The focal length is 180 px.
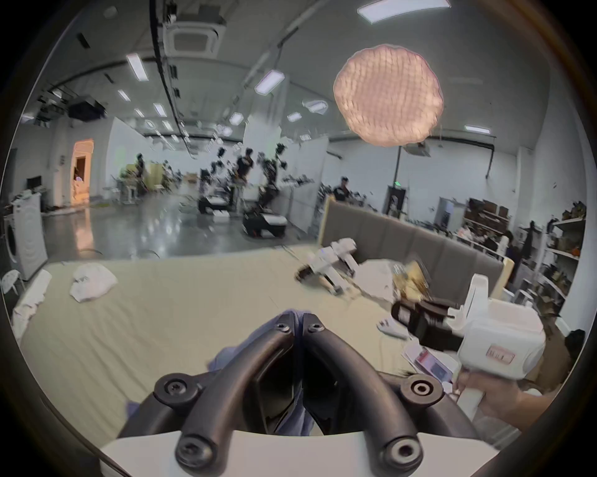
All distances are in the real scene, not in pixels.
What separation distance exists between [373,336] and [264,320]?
379mm

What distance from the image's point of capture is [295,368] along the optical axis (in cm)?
8.1

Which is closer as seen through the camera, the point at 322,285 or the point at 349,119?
the point at 322,285

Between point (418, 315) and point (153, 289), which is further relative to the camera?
point (153, 289)

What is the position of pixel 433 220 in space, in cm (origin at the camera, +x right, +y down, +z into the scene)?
(541.4, -73.6, 572.3)

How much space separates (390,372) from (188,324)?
622mm

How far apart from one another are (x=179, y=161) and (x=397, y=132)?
707.7cm

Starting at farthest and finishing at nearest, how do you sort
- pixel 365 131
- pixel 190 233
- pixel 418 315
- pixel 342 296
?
pixel 190 233 > pixel 365 131 > pixel 342 296 > pixel 418 315

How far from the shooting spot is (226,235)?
8.421 ft

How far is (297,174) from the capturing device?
341.0cm

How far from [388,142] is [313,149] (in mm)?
2051

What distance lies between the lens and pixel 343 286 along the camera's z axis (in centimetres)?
73.4

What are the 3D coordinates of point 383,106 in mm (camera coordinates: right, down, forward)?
(603, -949, 929)

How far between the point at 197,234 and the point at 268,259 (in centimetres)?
197.8

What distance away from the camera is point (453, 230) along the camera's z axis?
5.061 m

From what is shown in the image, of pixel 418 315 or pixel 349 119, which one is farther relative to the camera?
pixel 349 119

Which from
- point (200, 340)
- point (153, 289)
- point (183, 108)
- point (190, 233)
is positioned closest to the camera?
point (200, 340)

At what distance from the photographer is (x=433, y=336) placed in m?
0.159

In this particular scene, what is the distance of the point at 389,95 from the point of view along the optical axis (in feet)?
2.775

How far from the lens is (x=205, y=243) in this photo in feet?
7.078

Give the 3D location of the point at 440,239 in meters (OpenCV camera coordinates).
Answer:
(0.645, 0.004, 0.637)

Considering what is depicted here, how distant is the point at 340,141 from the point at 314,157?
6685mm

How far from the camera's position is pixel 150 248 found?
5.411 feet
